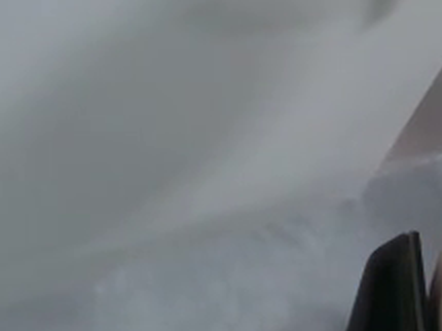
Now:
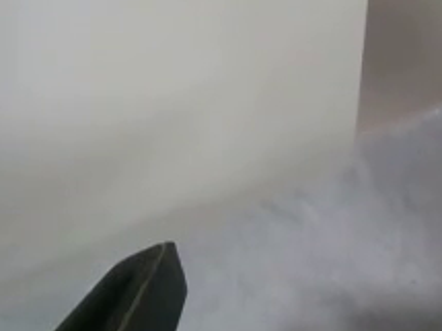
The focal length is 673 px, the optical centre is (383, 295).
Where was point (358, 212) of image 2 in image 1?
[352, 241]
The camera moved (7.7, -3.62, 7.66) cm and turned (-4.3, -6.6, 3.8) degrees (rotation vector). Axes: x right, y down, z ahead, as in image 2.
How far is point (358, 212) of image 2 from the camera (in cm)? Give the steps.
Match in image 1: (352, 241)
Lens distortion: small
Without the rotation = (352, 241) rotated by (4.3, 6.6, -3.8) degrees = (424, 189)
Disparity in x = 424 - 358 = 66 px
Pixels from centre = 424 - 383 = 41 px
Depth = (focal length × move right - pixels from centre × move ahead) / disparity = (673 × 7.7 - 41 × 7.66) / 66 = (5182.1 - 314.06) / 66 = 4868.04 / 66 = 73.8 cm
